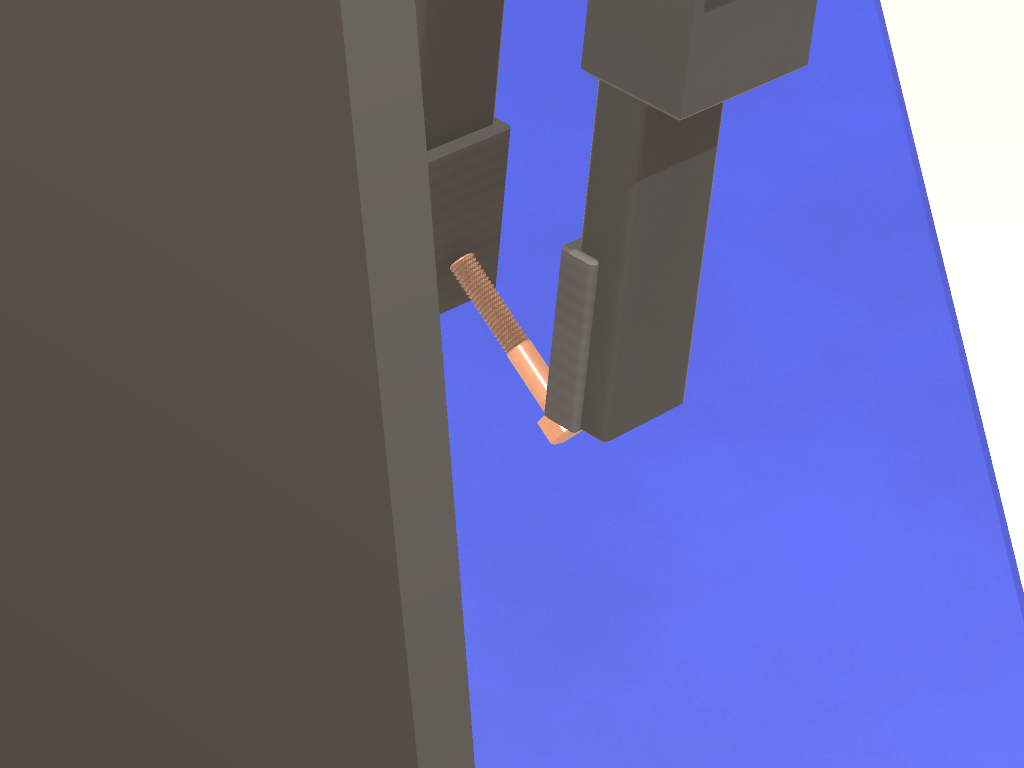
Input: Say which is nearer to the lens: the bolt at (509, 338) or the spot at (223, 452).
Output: The spot at (223, 452).
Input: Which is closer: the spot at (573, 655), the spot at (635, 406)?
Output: The spot at (635, 406).
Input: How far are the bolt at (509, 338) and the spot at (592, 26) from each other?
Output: 7.7 cm.
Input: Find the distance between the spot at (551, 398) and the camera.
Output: 53.3 cm.
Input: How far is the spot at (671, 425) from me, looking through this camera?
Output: 72.0 cm.
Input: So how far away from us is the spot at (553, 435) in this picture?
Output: 54.8 cm.
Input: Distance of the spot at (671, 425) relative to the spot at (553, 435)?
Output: 17.4 cm.
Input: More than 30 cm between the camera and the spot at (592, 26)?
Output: Yes.
